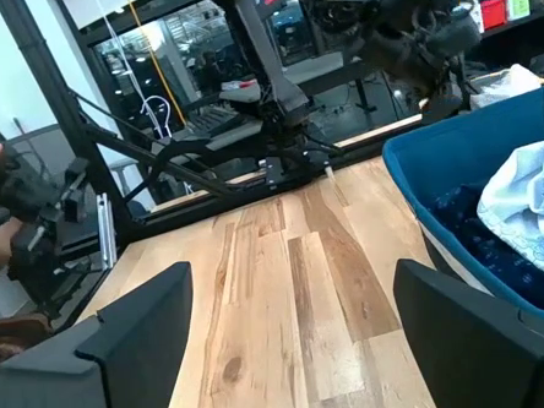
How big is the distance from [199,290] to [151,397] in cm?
44.3

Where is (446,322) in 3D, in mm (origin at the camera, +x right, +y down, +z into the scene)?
(36, 24, 81)

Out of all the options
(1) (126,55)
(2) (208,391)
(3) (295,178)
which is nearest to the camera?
(2) (208,391)

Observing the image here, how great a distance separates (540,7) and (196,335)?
2.721 metres

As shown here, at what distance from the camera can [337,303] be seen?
39.1 centimetres

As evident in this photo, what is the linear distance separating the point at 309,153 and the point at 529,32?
2341mm

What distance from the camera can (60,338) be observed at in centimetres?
6.2

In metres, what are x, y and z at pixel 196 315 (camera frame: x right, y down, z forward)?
(-0.087, 0.129, 0.455)

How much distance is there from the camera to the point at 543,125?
35.7cm

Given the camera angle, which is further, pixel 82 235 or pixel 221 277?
pixel 82 235

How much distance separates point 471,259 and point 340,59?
122.6 centimetres

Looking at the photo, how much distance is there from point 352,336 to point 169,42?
3480mm

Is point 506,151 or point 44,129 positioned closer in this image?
point 506,151

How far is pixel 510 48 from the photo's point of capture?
93.00 inches

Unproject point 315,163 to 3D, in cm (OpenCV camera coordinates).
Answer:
(8.2, -7.6, 75.3)

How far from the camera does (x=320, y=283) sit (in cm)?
43.2

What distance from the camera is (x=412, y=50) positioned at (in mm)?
527

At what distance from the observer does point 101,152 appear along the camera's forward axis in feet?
2.405

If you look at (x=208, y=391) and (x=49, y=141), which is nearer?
(x=208, y=391)

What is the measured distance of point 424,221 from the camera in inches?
9.16

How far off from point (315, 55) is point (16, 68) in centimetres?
221.0

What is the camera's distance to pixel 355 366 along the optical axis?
31.0 cm

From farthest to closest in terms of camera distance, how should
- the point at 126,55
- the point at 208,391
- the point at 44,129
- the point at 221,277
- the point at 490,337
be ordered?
the point at 126,55, the point at 44,129, the point at 221,277, the point at 208,391, the point at 490,337
